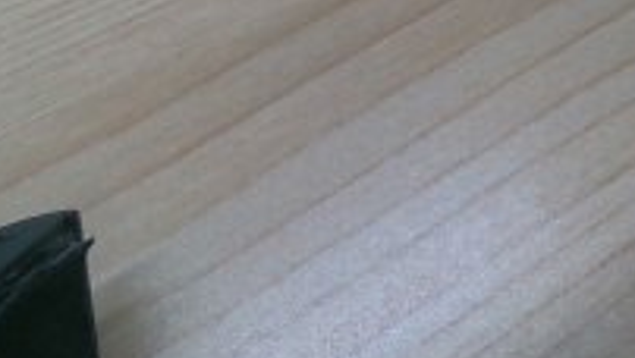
Guess how far the table at (435,233) is from the lens.
1) 196 millimetres
2) 353 millimetres
3) 109 millimetres
3)
Guess how far the spot at pixel (246,102) is from the lens.
1) 381 millimetres
2) 675 millimetres
3) 121 millimetres
4) 215 millimetres
3)
Guess how far the spot at pixel (187,29) is from the lens.
1) 129 millimetres
2) 202 millimetres
1)
Guess how far the spot at pixel (193,328) is from the lens.
1) 388 millimetres
2) 250 millimetres
3) 161 millimetres
4) 103 millimetres
4)
